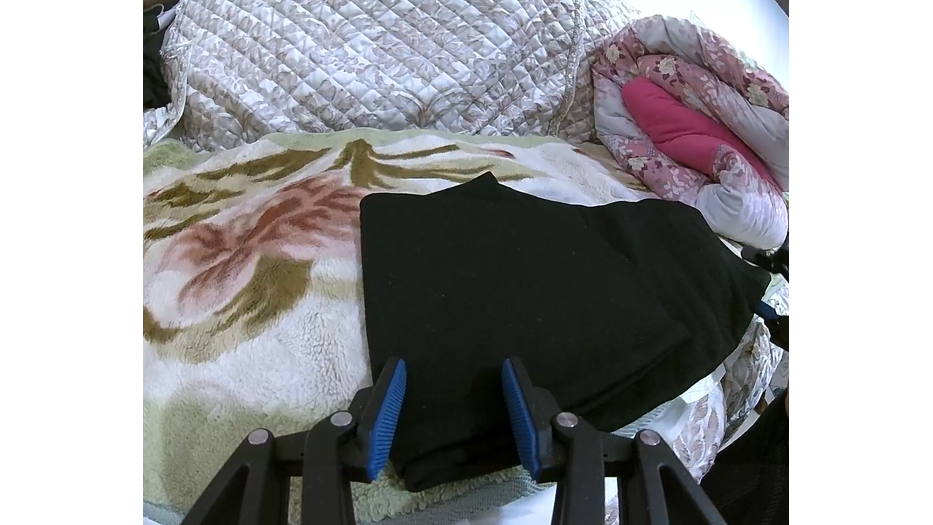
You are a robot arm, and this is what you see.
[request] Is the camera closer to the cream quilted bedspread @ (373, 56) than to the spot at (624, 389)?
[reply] no
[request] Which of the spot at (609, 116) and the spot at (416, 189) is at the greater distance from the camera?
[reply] the spot at (609, 116)
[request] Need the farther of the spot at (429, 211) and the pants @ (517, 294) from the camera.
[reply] the spot at (429, 211)
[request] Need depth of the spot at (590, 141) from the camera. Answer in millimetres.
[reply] approx. 594 millimeters
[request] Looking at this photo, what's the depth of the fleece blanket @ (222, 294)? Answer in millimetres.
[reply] approx. 142 millimeters
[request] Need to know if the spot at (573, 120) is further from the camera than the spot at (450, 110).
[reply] yes
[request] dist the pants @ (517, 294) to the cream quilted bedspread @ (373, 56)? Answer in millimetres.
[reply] approx. 475 millimeters
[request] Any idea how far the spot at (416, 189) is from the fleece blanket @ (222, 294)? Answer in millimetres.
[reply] approx. 205 millimeters
